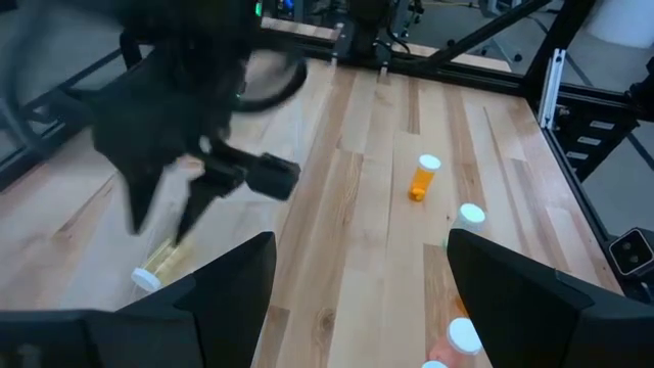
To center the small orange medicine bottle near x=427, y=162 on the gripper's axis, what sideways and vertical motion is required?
right 4.3 in, down 2.2 in
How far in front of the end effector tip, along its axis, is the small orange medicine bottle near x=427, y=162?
around 12.0 in
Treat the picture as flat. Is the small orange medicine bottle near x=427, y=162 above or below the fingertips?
above
